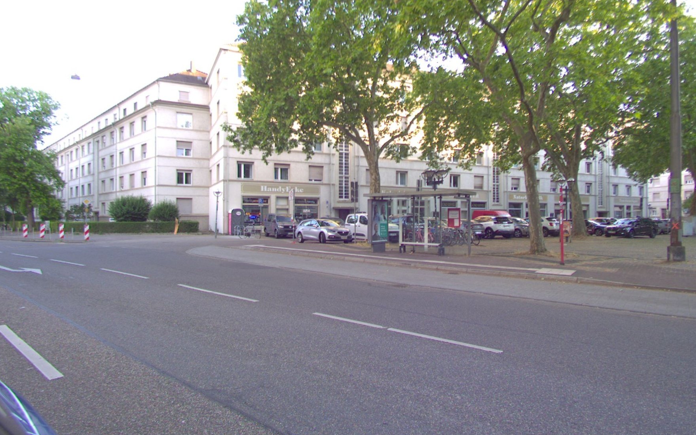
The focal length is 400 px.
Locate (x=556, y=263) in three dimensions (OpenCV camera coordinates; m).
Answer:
(6.65, 1.43, 12.85)

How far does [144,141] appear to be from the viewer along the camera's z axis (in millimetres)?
43227

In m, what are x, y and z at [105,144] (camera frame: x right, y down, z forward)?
(-32.93, -9.71, 52.61)

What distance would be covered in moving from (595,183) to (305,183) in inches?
1816

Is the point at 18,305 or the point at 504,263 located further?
the point at 504,263

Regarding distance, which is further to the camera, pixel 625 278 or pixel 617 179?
pixel 617 179

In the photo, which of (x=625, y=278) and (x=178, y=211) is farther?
(x=178, y=211)

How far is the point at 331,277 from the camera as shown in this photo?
437 inches

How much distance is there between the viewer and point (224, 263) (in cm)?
1436

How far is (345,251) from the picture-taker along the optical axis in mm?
18022

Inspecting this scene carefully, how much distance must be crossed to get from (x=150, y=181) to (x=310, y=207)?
1802 cm

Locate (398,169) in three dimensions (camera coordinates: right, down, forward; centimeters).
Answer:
(558, -513, 4384)

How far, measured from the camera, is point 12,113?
142ft

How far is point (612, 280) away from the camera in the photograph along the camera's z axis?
33.1 ft

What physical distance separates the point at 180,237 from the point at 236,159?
8.36 meters

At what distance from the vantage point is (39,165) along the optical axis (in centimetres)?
4494

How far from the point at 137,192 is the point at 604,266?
4557 centimetres

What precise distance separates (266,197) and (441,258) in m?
25.1

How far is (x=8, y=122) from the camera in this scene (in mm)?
42956

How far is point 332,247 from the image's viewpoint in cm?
2023

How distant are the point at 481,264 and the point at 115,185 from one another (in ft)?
166

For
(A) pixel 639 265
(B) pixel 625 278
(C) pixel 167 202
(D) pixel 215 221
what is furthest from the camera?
(C) pixel 167 202

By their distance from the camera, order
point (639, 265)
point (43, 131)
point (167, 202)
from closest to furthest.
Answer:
point (639, 265), point (167, 202), point (43, 131)
